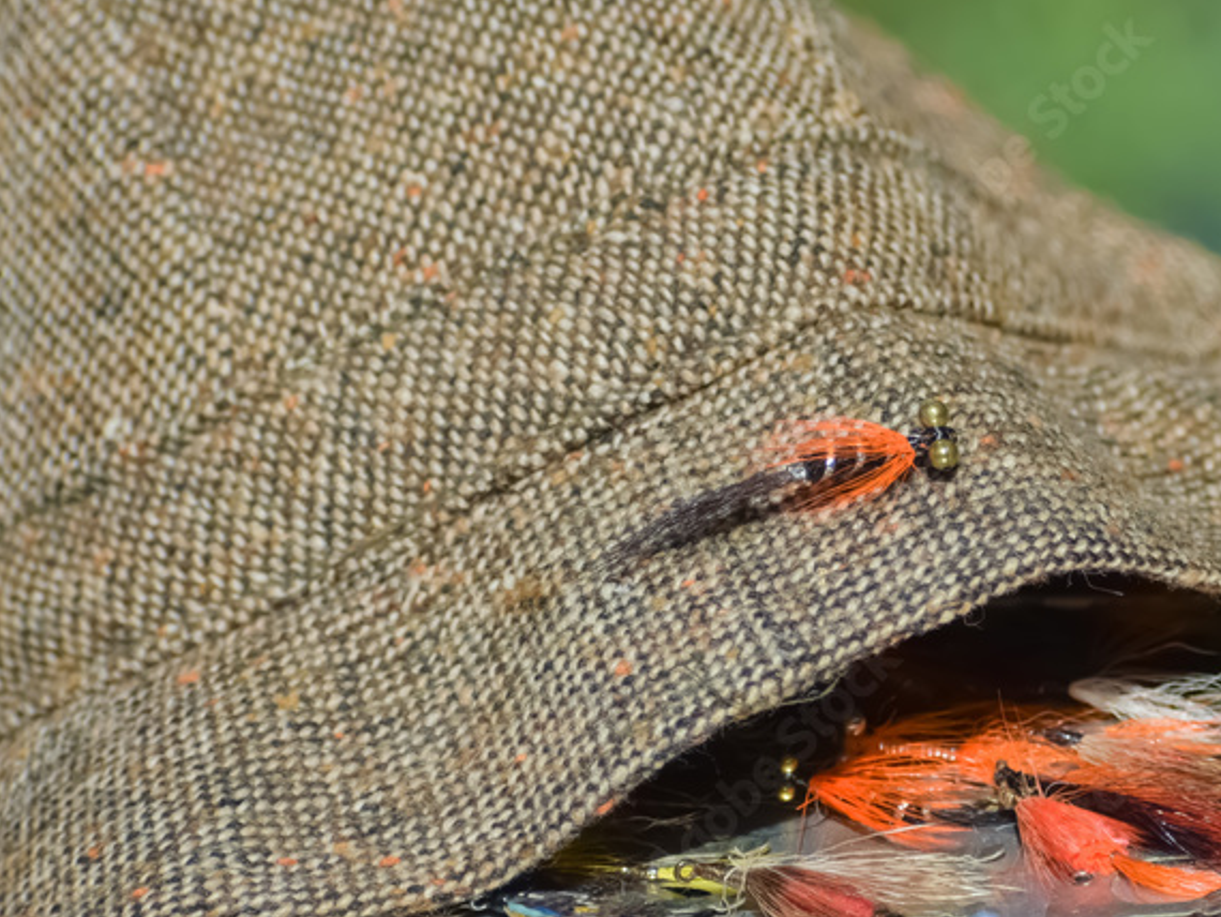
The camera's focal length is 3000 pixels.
**Question:** How much does the fishing fly @ (806, 476) measure along its longest side? Give it in centimetres. Spell it out.
**Answer:** four centimetres

**Question:** What distance separates the hat brim from the camera? Give it in centimetres. Spell it out.
**Answer:** thirty-one centimetres

**Question:** How far back from the lens is the fishing fly @ (806, 476)? Give it in centimetres. Spell it out.
**Answer:** thirty-two centimetres

